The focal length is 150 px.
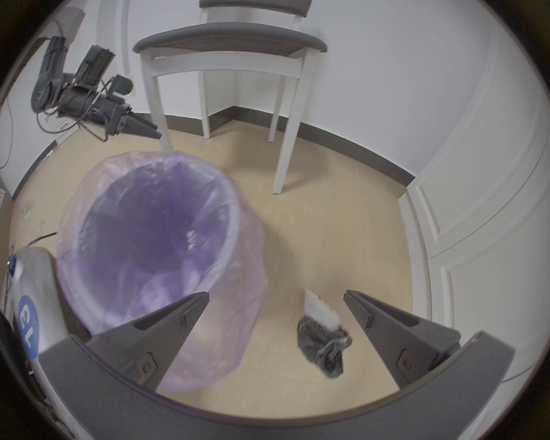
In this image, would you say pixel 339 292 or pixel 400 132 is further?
pixel 400 132

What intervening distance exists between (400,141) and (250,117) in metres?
0.87

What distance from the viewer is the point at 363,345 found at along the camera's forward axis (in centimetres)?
27.8

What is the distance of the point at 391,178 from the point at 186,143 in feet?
3.88

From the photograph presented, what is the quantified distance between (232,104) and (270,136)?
14.26 inches

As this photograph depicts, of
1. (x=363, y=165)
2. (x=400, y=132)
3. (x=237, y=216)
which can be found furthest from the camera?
(x=363, y=165)

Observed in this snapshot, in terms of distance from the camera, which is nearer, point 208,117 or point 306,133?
point 208,117

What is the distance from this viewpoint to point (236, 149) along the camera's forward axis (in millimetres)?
629

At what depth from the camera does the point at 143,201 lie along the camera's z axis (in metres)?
0.20

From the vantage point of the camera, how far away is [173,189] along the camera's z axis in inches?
8.56

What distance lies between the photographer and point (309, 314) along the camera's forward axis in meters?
0.27

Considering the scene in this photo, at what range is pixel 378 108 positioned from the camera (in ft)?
1.71

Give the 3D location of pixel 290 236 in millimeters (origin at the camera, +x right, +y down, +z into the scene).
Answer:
(46, 46, 429)

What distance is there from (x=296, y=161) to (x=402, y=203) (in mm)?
570

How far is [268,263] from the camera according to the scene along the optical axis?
1.227ft

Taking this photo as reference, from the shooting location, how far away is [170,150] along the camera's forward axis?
337 mm

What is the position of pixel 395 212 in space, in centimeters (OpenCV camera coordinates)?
(57.4, -3.9, 58.6)

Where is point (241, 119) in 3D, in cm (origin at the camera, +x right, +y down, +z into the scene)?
(-21.0, -62.8, 80.7)

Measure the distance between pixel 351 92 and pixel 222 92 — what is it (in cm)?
64.6

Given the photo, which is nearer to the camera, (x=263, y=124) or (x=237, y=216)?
(x=237, y=216)

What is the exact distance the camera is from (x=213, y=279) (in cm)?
11.4

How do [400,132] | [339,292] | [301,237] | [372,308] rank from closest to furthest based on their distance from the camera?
[372,308] → [339,292] → [301,237] → [400,132]

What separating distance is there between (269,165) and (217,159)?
22.0 cm
